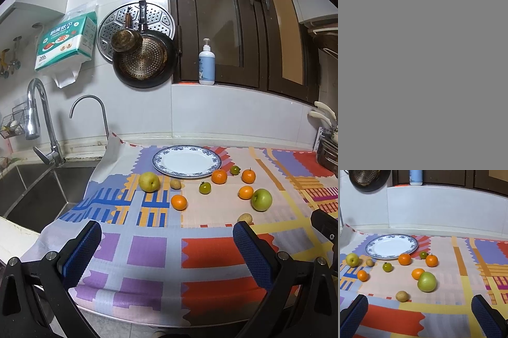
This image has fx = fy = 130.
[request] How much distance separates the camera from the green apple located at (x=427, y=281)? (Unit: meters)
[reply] 0.284
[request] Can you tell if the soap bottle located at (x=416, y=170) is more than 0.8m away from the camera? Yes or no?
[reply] no
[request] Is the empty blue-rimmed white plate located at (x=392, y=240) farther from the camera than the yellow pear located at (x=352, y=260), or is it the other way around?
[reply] empty blue-rimmed white plate
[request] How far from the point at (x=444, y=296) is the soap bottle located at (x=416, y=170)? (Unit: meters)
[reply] 0.499
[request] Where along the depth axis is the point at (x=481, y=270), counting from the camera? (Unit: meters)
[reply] 0.384
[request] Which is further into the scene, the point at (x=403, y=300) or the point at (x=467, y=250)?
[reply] point at (x=467, y=250)
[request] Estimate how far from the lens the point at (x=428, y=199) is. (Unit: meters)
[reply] 0.516
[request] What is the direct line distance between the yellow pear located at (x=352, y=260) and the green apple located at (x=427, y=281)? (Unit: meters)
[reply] 0.256
